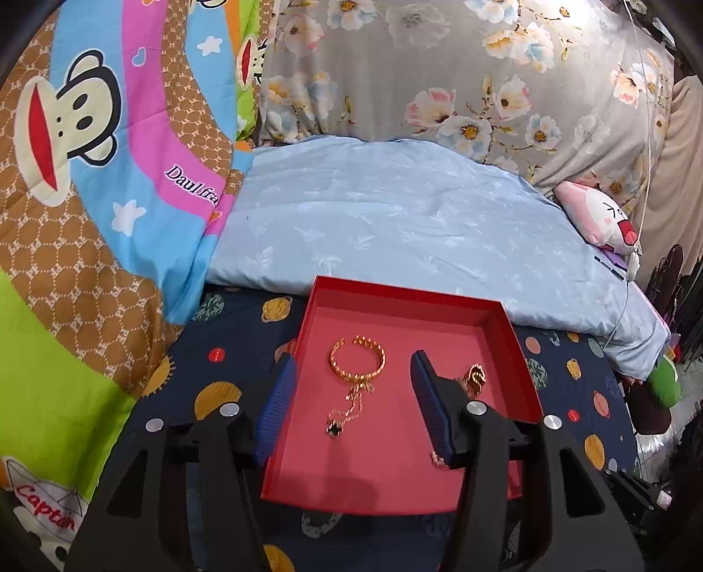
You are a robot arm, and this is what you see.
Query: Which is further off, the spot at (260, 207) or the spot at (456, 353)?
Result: The spot at (260, 207)
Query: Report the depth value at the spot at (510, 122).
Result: Roughly 30.1 inches
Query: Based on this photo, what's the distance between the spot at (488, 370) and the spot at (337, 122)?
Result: Roughly 38.3 inches
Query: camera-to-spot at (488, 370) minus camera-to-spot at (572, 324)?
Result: Roughly -2.1 inches
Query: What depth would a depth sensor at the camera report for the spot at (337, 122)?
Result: Roughly 35.3 inches
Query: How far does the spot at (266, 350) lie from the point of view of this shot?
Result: Roughly 11.0 inches
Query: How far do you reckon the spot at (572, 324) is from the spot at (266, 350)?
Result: Roughly 18.7 inches
